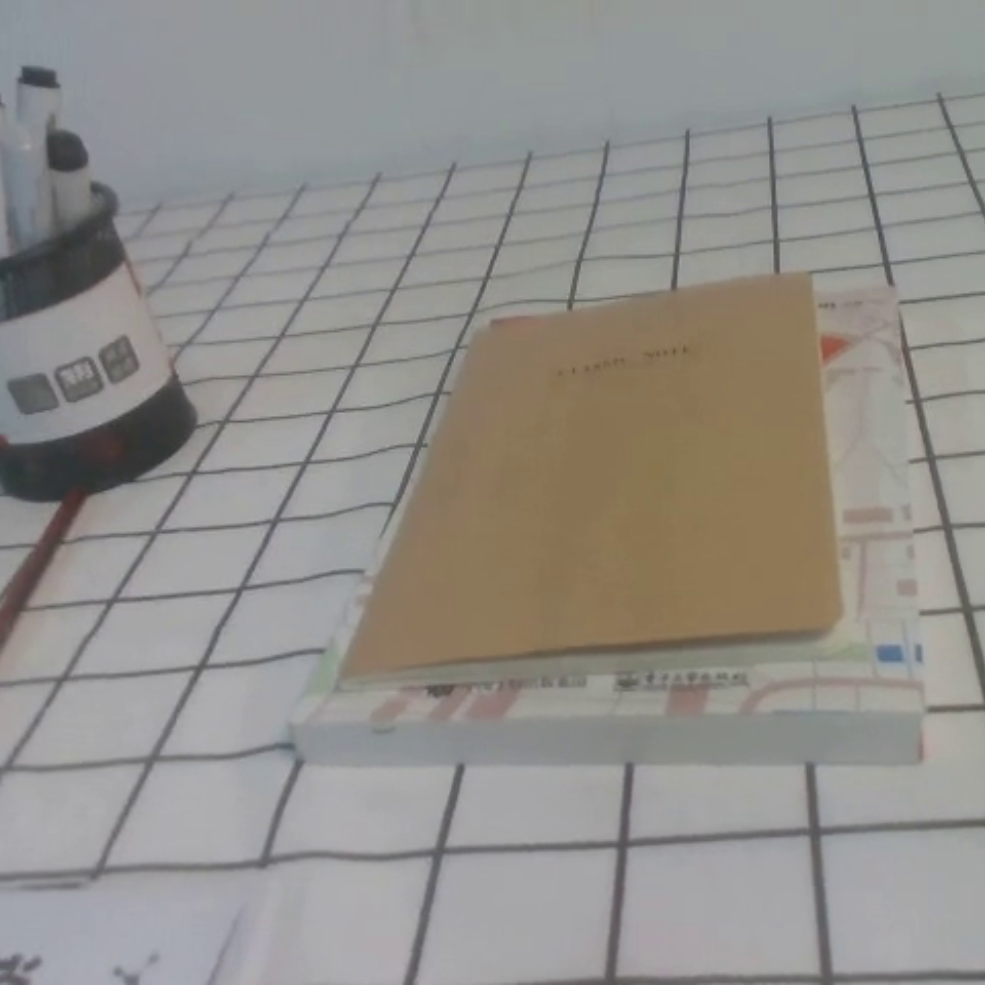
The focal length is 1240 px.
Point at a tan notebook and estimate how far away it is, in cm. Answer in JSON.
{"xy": [620, 491], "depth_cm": 39.5}
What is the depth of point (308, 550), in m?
0.445
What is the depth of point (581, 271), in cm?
60.4
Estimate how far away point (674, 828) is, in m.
0.315
